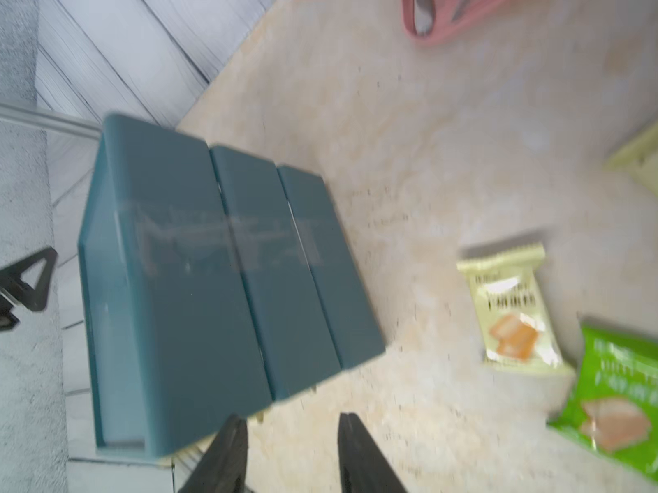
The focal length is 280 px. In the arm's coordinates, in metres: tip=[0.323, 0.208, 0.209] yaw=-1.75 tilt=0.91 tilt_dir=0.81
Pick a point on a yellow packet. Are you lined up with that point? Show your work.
Yellow packet: at (520, 341)
Going straight down, the gripper lands at: (475, 321)
Gap right in the picture ≈ 0.030 m
Gap up in the picture ≈ -0.006 m
Picture right, in the arm's axes = (cos(yaw), sin(yaw)) = (cos(-1.75), sin(-1.75)) = (-0.178, -0.984)
Picture up, in the arm's axes = (-sin(yaw), cos(yaw)) = (0.984, -0.178)
Move = gap right × picture right + gap up × picture up = 0.030 × (-0.178, -0.984) + (-0.006) × (0.984, -0.178) = (-0.011, -0.028) m
Goal = tip + move = (0.323, 0.208) + (-0.011, -0.028) = (0.312, 0.180) m
Distance to move = √((-0.011)² + (-0.028)²) = 0.030 m
Lined up (within 0.02 m)? 0.030 ≥ 0.02, so no
